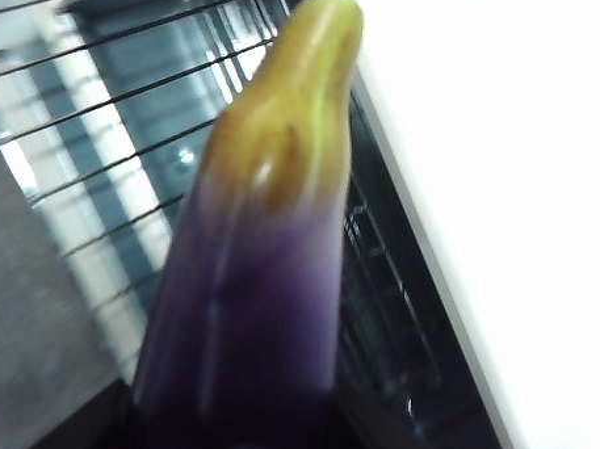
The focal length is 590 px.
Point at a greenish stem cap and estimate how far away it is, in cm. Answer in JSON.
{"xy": [298, 100], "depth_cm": 9.7}
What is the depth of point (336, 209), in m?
0.10
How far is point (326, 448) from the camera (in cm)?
9.8
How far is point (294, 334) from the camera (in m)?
0.09
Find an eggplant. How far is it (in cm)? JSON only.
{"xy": [246, 377], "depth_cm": 9.0}
